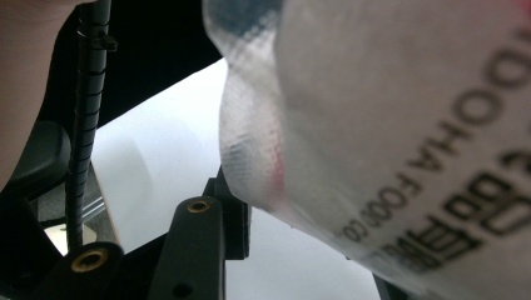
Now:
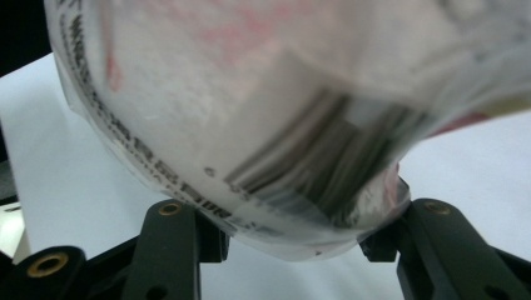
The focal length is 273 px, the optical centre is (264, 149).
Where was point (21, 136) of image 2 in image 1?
[119, 185]
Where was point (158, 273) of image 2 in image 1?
on the gripper
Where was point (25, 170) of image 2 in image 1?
[126, 216]
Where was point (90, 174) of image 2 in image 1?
hidden
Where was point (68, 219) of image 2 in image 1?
hidden
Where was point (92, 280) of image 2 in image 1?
on the gripper
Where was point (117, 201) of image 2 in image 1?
hidden
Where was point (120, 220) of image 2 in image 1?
hidden
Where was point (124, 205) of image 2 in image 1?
hidden
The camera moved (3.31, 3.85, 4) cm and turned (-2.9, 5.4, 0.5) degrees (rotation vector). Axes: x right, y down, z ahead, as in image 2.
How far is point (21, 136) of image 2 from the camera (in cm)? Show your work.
Match in image 1: (119, 185)
Lens distortion: small
With the camera's turn undone = (119, 185) rotated by (2.9, -5.4, -0.5) degrees = (85, 174)
Disparity in x = 85 - 21 = 64 px
Pixels from centre = 85 - 264 = -179 px
Depth = (focal length * move right - pixels from centre * move ahead) / disparity = (273 * 3.31 - (-179) * 4) / 64 = (903.63 - (-716)) / 64 = 1619.63 / 64 = 25.3 cm
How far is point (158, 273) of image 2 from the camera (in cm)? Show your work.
Match in image 1: it moves with the camera, so can't triangulate
Estimated depth ≈ 5.3 cm
